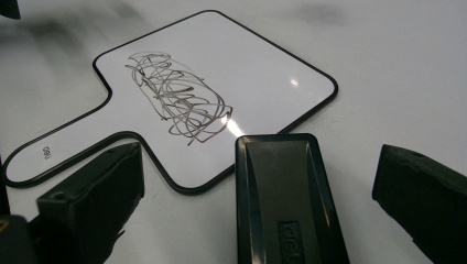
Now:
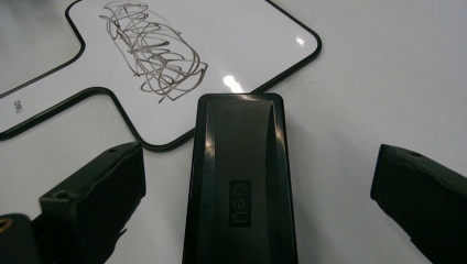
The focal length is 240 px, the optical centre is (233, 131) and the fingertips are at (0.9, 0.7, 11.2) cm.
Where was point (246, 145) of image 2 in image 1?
[288, 185]
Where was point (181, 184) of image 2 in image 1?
[216, 227]
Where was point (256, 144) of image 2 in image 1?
[298, 183]
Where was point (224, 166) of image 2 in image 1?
[269, 207]
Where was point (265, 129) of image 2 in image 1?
[305, 168]
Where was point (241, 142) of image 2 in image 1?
[283, 182]
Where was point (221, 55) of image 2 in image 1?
[243, 98]
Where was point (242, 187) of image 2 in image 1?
[291, 228]
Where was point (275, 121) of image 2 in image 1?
[313, 160]
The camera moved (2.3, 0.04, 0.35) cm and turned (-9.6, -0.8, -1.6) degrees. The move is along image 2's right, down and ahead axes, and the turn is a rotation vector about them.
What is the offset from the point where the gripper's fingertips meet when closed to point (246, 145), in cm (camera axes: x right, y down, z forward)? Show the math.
Match in image 1: (288, 185)
Lens distortion: small
Corrected for the turn = (288, 185) rotated by (9.6, 0.8, 1.6) degrees = (289, 146)
Parallax in x = 289 - 246 = 43 px
Pixels from centre = 289 - 233 = 56 px
Depth = (focal length * move right - pixels from centre * move ahead) / parallax = (240 * 2.3 - 56 * 0.35) / 43 = (552 - 19.6) / 43 = 532.4 / 43 = 12.4 cm
Right of the camera = (x - centre x) * depth / focal length = (246 - 233) * 12.4 / 240 = 0.7 cm
Down from the camera = (y - centre y) * depth / focal length = (145 - 131) * 12.4 / 240 = 0.7 cm
Offset = (right, down, depth) - fingertips = (0.7, 0.7, 12.4) - (0.9, 0.7, 11.2) = (-0.2, 0.0, 1.2) cm
Between the fingers? maybe
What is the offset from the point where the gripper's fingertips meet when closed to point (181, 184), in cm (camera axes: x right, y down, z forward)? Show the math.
Match in image 1: (216, 227)
Lens distortion: small
Corrected for the turn = (216, 227) rotated by (9.6, 0.8, 1.6) degrees = (218, 182)
Parallax in x = 218 - 181 = 37 px
Pixels from centre = 218 - 233 = -15 px
Depth = (focal length * move right - pixels from centre * move ahead) / parallax = (240 * 2.3 - (-15) * 0.35) / 37 = (552 - (-5.25)) / 37 = 557.25 / 37 = 15.1 cm
Right of the camera = (x - centre x) * depth / focal length = (181 - 233) * 15.1 / 240 = -3.3 cm
Down from the camera = (y - centre y) * depth / focal length = (184 - 131) * 15.1 / 240 = 3.3 cm
Offset = (right, down, depth) - fingertips = (-3.3, 3.3, 15.1) - (0.9, 0.7, 11.2) = (-4.2, 2.6, 3.9) cm
Between the fingers? no
